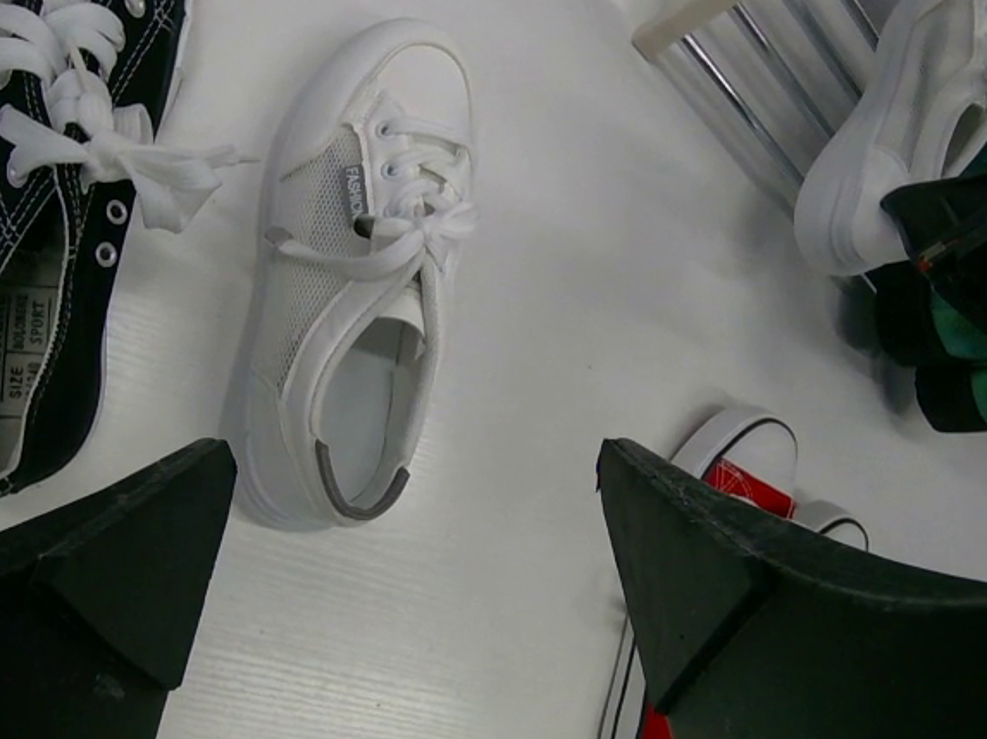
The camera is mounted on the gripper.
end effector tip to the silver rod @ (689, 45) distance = 40.8 centimetres
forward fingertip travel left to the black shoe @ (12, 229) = 7.9 centimetres
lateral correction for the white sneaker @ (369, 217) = left
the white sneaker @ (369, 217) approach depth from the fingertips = 12.3 centimetres
